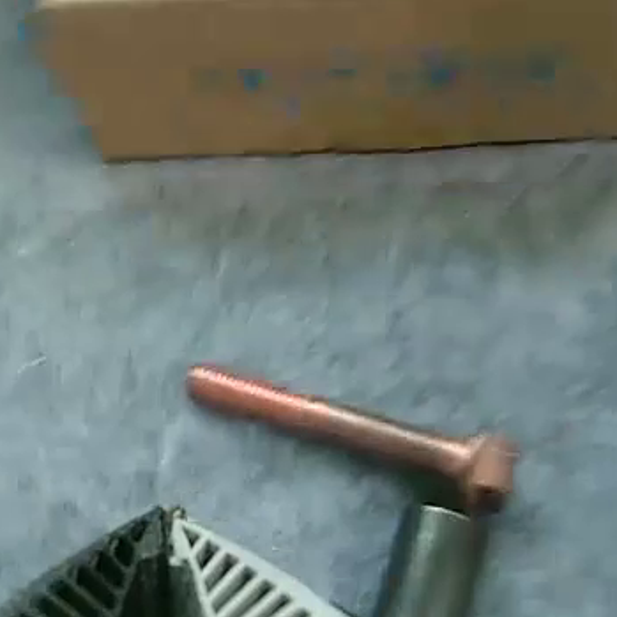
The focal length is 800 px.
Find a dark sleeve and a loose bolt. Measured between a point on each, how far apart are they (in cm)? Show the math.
Dark sleeve: at (426, 586), depth ≈ 15.0 cm
Loose bolt: at (342, 426), depth ≈ 17.2 cm
Difference in the image plane ≈ 3.2 cm
Depth difference = 17.2 − 15.0 = 2.2 cm
Distance = √(difference in the image plane² + depth difference²) = √(3.2² + 2.2²) = 3.9 cm
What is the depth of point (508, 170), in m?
0.204
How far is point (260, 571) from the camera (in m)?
0.111
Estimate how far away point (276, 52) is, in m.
0.187
